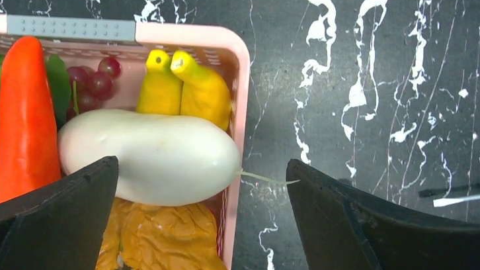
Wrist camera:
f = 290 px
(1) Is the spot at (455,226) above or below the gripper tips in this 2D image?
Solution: Below
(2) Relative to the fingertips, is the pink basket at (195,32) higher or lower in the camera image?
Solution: Higher
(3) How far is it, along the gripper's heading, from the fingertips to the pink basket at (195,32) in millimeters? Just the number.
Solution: 61
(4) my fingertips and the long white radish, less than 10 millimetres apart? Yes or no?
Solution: No
